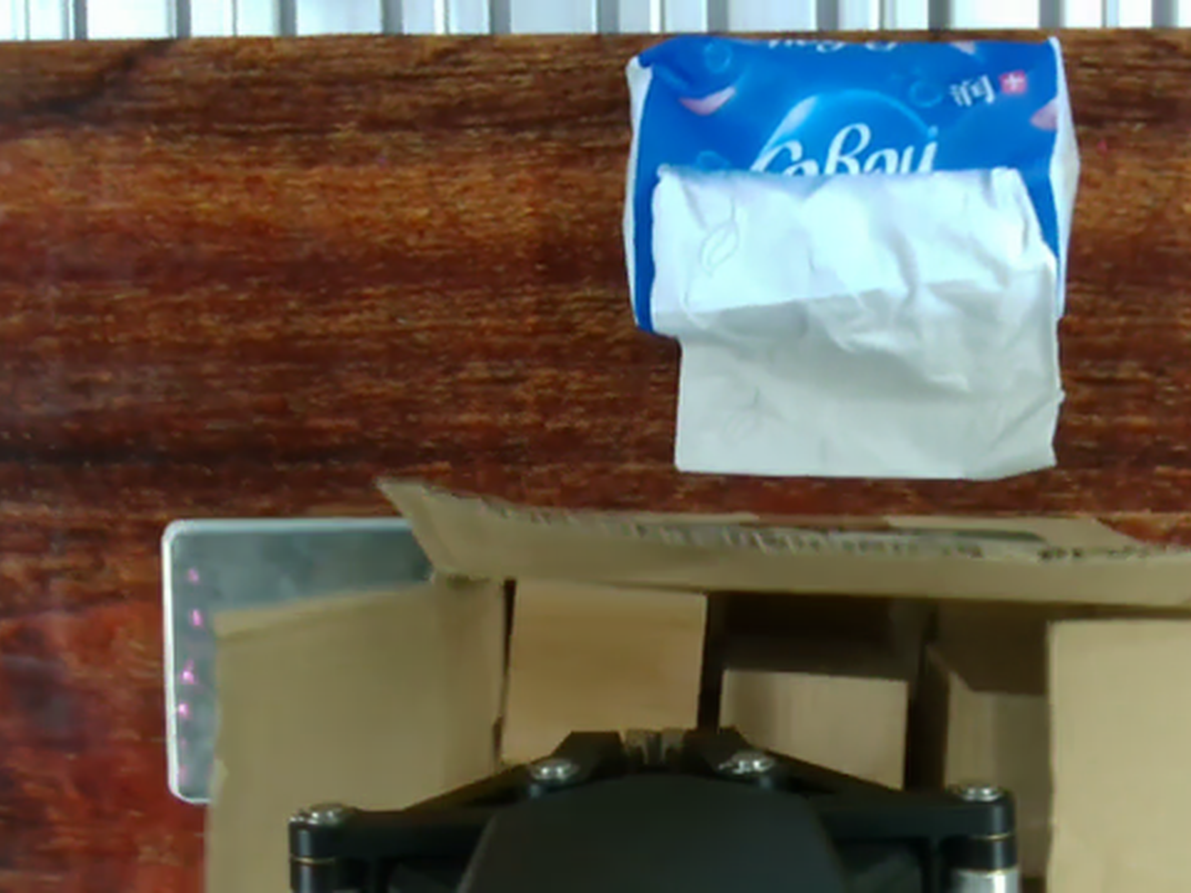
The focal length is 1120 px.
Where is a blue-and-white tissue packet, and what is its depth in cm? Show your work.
Pixel: (857, 169)
Opposite edges: (628, 255), (1062, 261)
Apparent size = sqrt((1062 - 628)**2 + (261 - 255)**2) = 434 px
Real size ~ 14.0 cm
Depth = focal length * real size / apparent size = 1120 * 14.0 / 434 = 36.1 cm
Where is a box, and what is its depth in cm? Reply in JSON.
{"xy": [1100, 623], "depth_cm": 27.1}
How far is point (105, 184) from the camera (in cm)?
42.7
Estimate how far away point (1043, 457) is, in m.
0.40
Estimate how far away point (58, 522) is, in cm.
43.5
